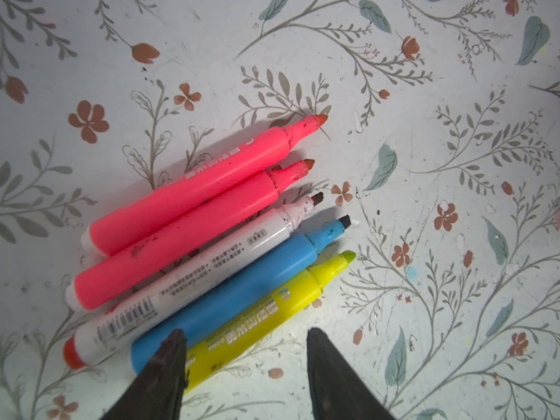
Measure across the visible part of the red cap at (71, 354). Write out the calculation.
Actual size ≈ 1.1 cm
Edges: (66, 342), (77, 369)
Size in pixels = √((77 − 66)² + (369 − 342)²) = 29 px
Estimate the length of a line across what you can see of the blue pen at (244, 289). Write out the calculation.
Actual size ≈ 11.8 cm
Edges: (131, 364), (350, 220)
Size in pixels = √((350 − 131)² + (364 − 220)²) = 262 px
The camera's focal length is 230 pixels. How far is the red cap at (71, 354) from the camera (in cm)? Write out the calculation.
Depth = focal length × actual size / size in pixels = 230 × 1.1 / 29 = 8.7 cm
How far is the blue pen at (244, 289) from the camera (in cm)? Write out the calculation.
Depth = focal length × actual size / size in pixels = 230 × 11.8 / 262 = 10.4 cm
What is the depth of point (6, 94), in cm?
10.2
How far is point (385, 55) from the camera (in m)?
0.131
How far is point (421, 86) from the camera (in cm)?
13.6
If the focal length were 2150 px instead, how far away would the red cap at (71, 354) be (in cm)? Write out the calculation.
Depth = focal length × actual size / size in pixels = 2150 × 1.1 / 29 = 81.6 cm
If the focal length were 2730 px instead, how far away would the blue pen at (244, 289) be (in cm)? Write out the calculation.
Depth = focal length × actual size / size in pixels = 2730 × 11.8 / 262 = 123.0 cm
